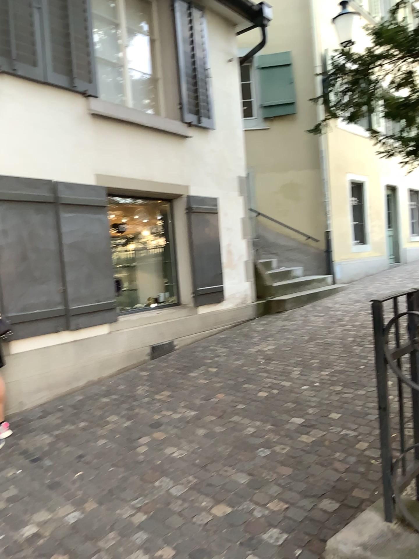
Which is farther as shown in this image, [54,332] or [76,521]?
[54,332]

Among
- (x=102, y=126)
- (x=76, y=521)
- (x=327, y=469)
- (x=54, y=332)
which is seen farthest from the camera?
(x=102, y=126)

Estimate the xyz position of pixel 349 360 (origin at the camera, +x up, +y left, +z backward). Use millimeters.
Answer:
(-814, -1371, -4594)

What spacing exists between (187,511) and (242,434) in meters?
0.90

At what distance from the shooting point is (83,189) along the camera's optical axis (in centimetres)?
468

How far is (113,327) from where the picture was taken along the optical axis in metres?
4.97

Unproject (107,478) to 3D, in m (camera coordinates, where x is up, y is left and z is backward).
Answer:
(-1.22, 0.63, -2.83)

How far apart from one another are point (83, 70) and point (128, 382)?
10.5 feet

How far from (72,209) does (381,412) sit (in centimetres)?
372

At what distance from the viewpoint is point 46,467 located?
10.0 feet

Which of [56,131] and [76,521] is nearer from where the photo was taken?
[76,521]

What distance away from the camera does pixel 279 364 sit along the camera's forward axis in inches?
184

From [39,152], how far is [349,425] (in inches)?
141

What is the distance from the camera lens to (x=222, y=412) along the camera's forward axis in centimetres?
366

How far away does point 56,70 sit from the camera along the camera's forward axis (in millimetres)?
4504

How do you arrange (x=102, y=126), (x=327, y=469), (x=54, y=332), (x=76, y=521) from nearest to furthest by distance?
(x=76, y=521) < (x=327, y=469) < (x=54, y=332) < (x=102, y=126)

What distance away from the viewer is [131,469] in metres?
2.91

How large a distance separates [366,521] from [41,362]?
3343 mm

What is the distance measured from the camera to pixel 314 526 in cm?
222

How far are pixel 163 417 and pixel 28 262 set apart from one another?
185 cm

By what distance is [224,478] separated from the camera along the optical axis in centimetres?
273

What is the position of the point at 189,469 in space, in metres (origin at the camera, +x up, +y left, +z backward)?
(-1.18, 0.13, -2.86)
